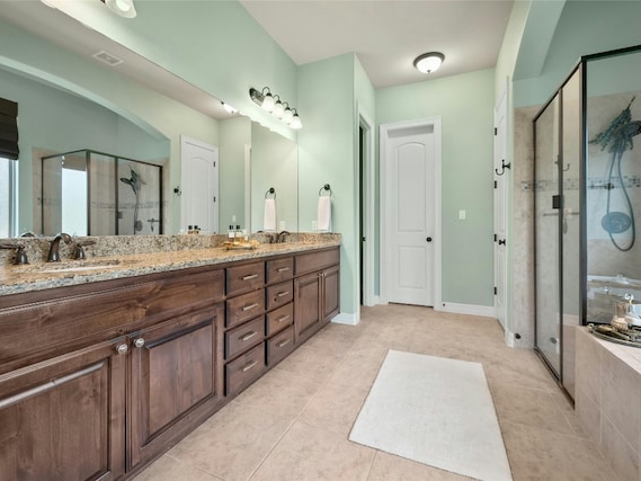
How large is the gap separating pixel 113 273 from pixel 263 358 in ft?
3.86

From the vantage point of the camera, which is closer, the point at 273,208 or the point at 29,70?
the point at 29,70

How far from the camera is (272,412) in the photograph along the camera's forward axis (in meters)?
1.61

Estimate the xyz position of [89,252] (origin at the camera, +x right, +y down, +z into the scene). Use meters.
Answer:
(-1.17, 0.06, 1.47)

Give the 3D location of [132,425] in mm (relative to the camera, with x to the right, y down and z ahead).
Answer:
(-707, 694, 1093)

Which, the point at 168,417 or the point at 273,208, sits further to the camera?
the point at 273,208

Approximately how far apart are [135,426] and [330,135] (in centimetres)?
288

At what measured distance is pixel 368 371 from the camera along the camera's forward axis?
2102 mm

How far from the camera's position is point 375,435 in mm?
1438

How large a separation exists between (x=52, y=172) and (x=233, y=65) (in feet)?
5.53

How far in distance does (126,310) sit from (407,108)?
3.82 meters

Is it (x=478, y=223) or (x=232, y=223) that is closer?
(x=232, y=223)

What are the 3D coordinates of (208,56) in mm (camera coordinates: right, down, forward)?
(-844, -1387, 2208)

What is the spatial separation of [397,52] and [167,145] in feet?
8.39

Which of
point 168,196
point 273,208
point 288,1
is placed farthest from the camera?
point 273,208

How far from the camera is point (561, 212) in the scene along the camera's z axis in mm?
2053

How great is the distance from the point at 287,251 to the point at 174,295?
0.99 metres

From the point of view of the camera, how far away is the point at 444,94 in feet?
11.9

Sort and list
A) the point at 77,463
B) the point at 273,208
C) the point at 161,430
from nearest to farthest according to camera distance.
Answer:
the point at 77,463 < the point at 161,430 < the point at 273,208

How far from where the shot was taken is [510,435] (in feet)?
4.74

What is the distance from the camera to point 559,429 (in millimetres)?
1485

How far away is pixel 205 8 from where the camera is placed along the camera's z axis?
2.13 metres

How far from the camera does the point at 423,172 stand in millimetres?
3786
